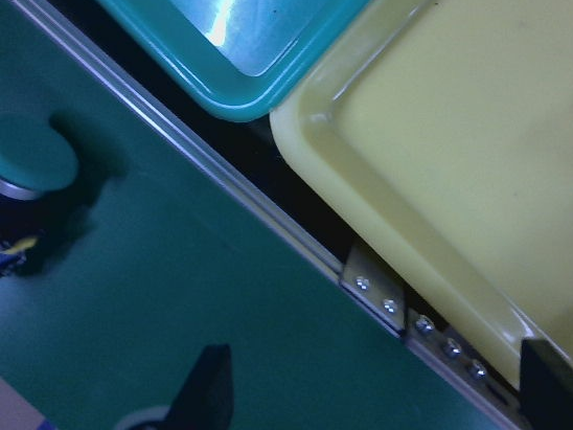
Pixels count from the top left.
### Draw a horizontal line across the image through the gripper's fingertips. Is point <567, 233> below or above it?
above

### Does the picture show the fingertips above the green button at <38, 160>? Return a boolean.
false

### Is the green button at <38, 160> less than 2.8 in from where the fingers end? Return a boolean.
false

